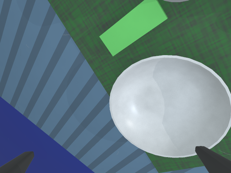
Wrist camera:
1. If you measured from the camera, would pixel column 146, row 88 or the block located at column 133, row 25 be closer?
The block located at column 133, row 25
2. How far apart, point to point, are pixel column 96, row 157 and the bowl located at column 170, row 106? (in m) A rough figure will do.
Approx. 0.22 metres
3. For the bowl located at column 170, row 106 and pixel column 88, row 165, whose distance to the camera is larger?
Pixel column 88, row 165
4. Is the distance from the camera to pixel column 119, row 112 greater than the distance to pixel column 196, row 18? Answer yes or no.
Yes
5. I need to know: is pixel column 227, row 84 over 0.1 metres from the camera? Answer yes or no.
Yes
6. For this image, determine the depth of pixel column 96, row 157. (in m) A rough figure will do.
Approx. 0.38 metres
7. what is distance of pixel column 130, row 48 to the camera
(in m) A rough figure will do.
Approx. 0.25 metres
